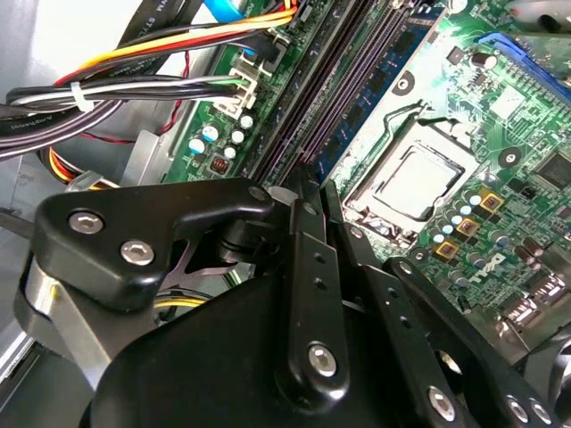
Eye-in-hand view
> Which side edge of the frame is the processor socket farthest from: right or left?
left
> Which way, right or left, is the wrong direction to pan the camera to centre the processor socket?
left
